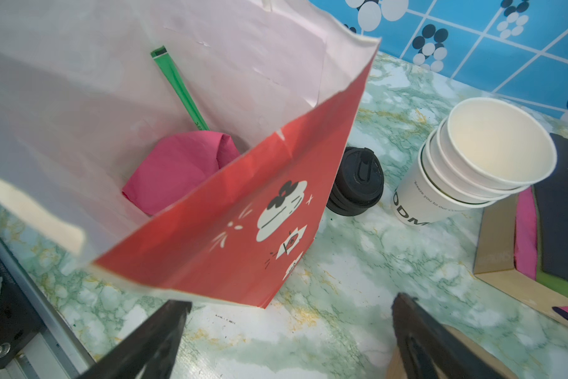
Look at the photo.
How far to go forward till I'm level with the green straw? about 162 mm
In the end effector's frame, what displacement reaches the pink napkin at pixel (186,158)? 111 mm left, 5 mm up, 162 mm forward
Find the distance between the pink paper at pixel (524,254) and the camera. about 250 mm
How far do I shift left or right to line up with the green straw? 114 mm left
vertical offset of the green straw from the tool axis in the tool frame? 98 mm up
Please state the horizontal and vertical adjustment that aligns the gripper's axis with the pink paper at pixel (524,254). 282 mm right, 96 mm down
